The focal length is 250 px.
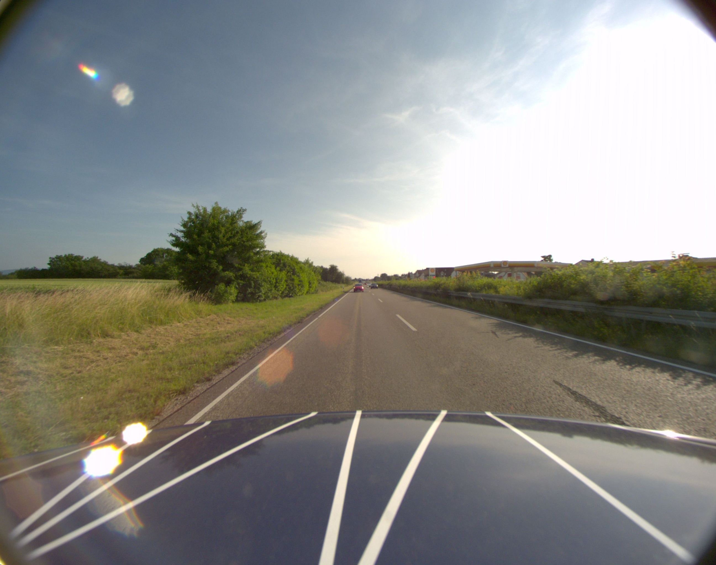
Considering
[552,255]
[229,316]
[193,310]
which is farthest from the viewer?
[552,255]

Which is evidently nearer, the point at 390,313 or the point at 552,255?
the point at 390,313

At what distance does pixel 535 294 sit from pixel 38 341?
14.3 meters

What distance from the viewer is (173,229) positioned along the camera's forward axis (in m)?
17.1

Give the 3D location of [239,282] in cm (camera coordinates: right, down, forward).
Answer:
(-835, -22, 1755)

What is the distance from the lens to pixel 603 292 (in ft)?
23.0

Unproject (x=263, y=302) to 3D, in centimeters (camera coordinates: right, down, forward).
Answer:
(-742, 134, 1946)

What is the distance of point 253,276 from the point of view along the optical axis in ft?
56.4

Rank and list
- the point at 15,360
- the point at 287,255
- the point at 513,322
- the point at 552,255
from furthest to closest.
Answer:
the point at 552,255, the point at 287,255, the point at 513,322, the point at 15,360

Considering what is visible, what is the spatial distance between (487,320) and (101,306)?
44.7 feet

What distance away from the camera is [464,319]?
1071cm

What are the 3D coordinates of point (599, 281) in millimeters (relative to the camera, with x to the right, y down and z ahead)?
(7925, -115, 8298)

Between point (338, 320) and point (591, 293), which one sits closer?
point (591, 293)

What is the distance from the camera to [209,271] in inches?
673

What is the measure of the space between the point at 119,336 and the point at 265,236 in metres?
11.3

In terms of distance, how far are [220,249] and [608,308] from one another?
18724 mm

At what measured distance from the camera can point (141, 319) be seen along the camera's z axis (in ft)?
27.0

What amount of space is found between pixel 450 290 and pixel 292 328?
488 inches

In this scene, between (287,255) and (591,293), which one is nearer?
(591,293)

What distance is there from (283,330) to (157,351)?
3641mm

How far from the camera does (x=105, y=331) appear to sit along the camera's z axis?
6.74 m

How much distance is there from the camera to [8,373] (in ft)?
15.6

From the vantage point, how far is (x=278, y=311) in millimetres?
16749
